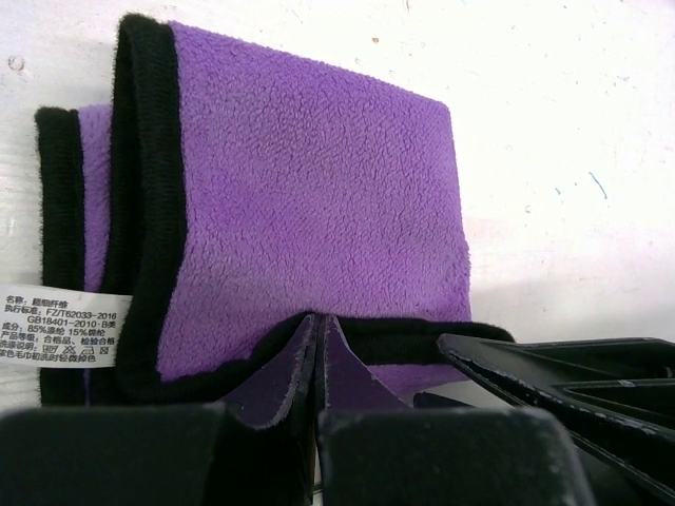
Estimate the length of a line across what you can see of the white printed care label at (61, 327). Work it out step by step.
Actual span ~ 2.0 cm
Endpoints: (57, 366), (66, 290)
Span in the image = sqrt((66 - 57)**2 + (366 - 290)**2) = 77 px
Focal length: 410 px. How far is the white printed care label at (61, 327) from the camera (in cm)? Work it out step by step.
Distance from the camera = focal length * actual span / span in the image = 410 * 2.0 / 77 = 10.6 cm
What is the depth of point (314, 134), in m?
0.133
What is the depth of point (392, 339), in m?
0.151
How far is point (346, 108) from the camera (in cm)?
13.8
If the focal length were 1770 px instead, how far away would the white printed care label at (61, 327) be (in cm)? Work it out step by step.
Distance from the camera = focal length * actual span / span in the image = 1770 * 2.0 / 77 = 46.0 cm
